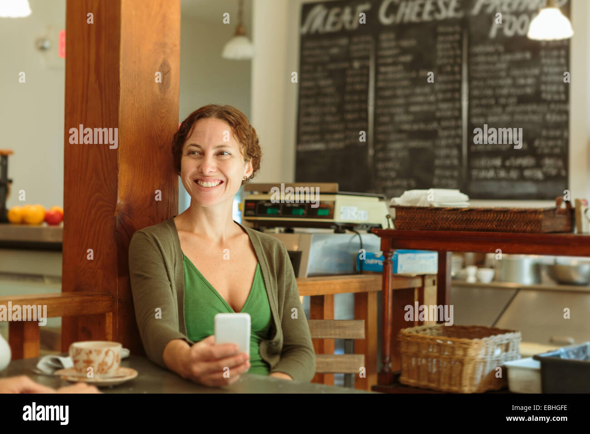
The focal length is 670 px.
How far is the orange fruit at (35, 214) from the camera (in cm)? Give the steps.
Edges: (22, 214), (45, 214)
Real size ≈ 12.6 cm
Apparent size = 45 − 22 = 23 px
Depth = focal length × real size ÷ apparent size = 670 × 12.6 ÷ 23 = 367.0 cm
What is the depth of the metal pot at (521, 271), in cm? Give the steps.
Edges: (495, 269), (540, 270)
Real size ≈ 25.5 cm
Apparent size = √((540 − 495)² + (270 − 269)²) = 45 px
Depth = focal length × real size ÷ apparent size = 670 × 25.5 ÷ 45 = 379.7 cm
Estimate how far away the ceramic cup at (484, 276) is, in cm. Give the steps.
Edges: (476, 275), (494, 275)
Real size ≈ 10.2 cm
Apparent size = 494 − 476 = 18 px
Depth = focal length × real size ÷ apparent size = 670 × 10.2 ÷ 18 = 379.7 cm
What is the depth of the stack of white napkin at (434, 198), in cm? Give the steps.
Edges: (392, 198), (469, 198)
Real size ≈ 30.4 cm
Apparent size = 469 − 392 = 77 px
Depth = focal length × real size ÷ apparent size = 670 × 30.4 ÷ 77 = 264.5 cm
